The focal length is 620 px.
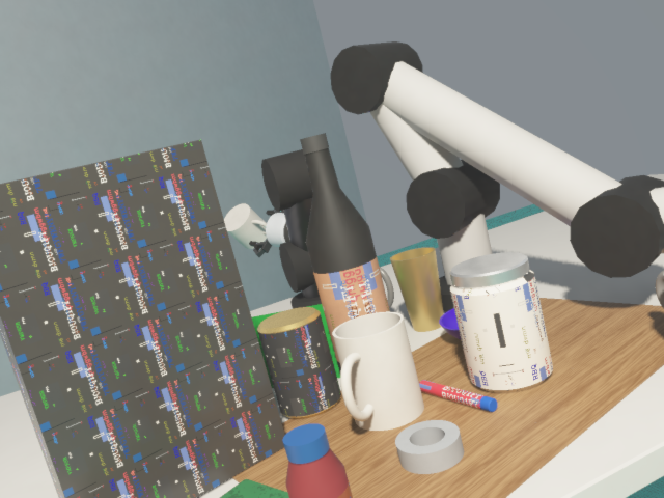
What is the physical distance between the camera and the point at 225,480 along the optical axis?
598 mm

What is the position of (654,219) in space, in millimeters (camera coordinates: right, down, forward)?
(354, -33, 679)

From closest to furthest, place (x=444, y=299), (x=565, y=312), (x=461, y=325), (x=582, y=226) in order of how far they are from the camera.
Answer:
1. (x=461, y=325)
2. (x=582, y=226)
3. (x=565, y=312)
4. (x=444, y=299)

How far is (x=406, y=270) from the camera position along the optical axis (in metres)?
0.859

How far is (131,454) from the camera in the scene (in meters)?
0.546

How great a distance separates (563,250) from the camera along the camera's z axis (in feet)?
3.673

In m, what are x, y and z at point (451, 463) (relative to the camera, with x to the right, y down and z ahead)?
(0.102, 0.183, 0.526)

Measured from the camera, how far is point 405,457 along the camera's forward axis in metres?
0.534

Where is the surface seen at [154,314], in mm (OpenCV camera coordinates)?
(-161, 60, 558)

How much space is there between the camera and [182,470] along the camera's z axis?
573 millimetres

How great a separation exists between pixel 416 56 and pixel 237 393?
0.611 metres

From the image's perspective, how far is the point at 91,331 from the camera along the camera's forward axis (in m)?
0.527

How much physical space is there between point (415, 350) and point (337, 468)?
0.408 metres

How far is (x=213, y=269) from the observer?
1.940ft

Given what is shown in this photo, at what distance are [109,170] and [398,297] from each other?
0.654 metres

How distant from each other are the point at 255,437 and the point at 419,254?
1.312 feet

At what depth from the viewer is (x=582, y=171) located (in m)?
0.760

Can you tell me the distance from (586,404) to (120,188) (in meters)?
0.466

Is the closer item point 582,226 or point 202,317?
point 202,317

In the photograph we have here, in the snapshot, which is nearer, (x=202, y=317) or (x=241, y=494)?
(x=241, y=494)

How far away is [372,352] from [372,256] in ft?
0.440

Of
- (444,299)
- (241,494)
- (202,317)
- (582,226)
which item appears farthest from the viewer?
(444,299)

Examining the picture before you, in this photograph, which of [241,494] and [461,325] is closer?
[241,494]
